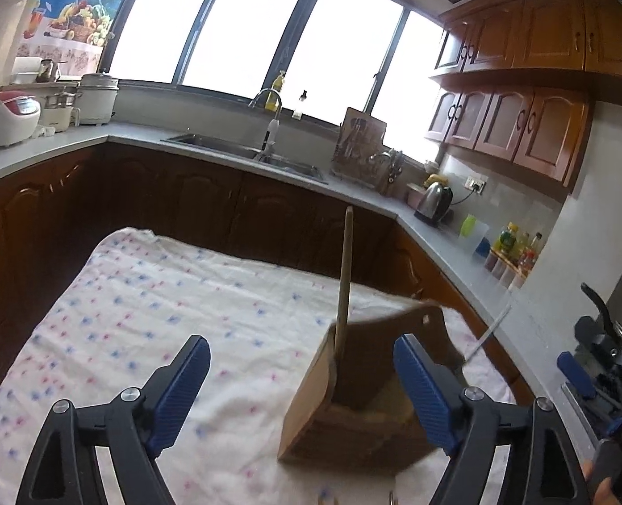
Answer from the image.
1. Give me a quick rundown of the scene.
It's a kitchen with dark wooden cabinets, a light countertop and a sink under a row of bright windows. In front is a surface covered by a patterned white cloth, with an open brown box-like container on it that has long sticks poking out. Appliances and bottles sit along the counter.
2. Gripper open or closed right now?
Open
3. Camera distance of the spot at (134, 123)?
1.389 m
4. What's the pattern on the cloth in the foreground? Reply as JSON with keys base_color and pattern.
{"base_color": "white", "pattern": "small scattered pink and blue motifs"}
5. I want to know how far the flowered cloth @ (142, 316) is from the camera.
0.301 m
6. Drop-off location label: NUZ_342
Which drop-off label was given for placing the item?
The drop-off label is NUZ_342.
